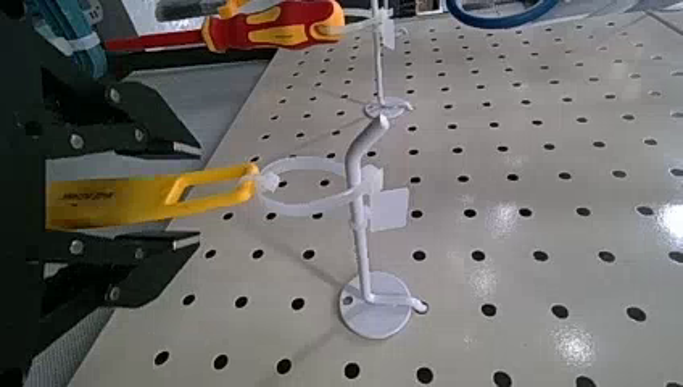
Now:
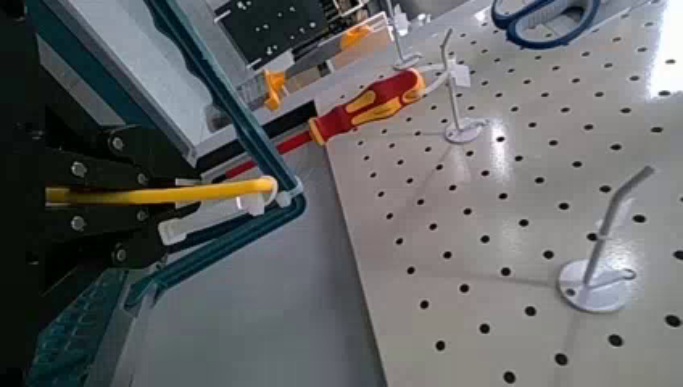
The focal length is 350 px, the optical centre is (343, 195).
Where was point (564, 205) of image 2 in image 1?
[417, 213]
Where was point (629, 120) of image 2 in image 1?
[548, 159]
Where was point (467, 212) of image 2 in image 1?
[324, 183]
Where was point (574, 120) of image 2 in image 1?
[495, 135]
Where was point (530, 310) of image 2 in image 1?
[299, 303]
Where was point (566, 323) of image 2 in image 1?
[319, 332]
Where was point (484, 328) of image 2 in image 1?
[241, 300]
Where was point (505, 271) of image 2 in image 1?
[308, 254]
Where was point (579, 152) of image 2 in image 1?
[474, 167]
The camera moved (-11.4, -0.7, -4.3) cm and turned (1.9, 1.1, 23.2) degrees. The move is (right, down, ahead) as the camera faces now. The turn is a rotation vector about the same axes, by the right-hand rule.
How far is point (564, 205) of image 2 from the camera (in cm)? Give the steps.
Same point in image 1: (417, 213)
Lens distortion: small
With the camera's turn undone = (417, 213) rotated by (-1.9, -1.1, -23.2) degrees = (414, 195)
Disparity in x = 414 - 564 = -150 px
Pixels from centre = 414 - 343 = 71 px
Depth = (focal length * move right - pixels from centre * move ahead) / disparity = (350 * (-11.4) - 71 * (-4.3)) / (-150) = (-3990 - (-305.3)) / (-150) = -3684.7 / (-150) = 24.6 cm
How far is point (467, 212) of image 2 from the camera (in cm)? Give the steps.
Same point in image 1: (324, 183)
Lens distortion: small
With the camera's turn undone = (324, 183) rotated by (-1.9, -1.1, -23.2) degrees = (317, 204)
Disparity in x = 317 - 467 = -150 px
Pixels from centre = 317 - 343 = -26 px
Depth = (focal length * move right - pixels from centre * move ahead) / disparity = (350 * (-11.4) - (-26) * (-4.3)) / (-150) = (-3990 - 111.8) / (-150) = -4101.8 / (-150) = 27.3 cm
